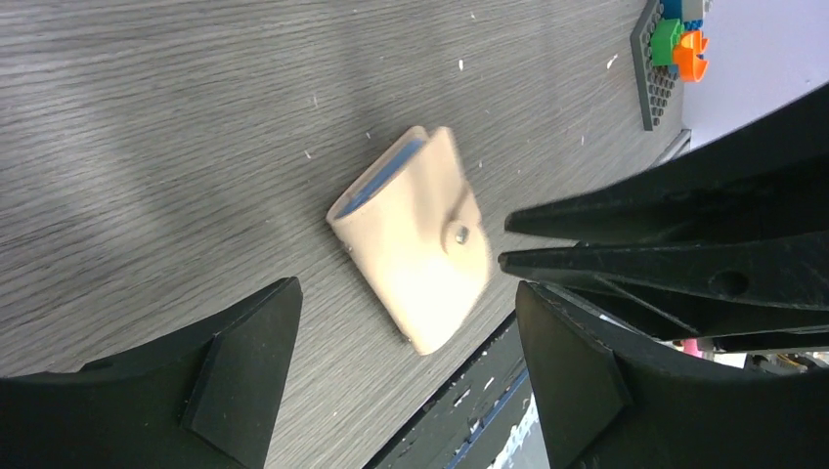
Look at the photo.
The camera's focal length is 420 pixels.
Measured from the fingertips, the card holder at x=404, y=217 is 5.4 cm away.
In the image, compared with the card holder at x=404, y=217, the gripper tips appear lower.
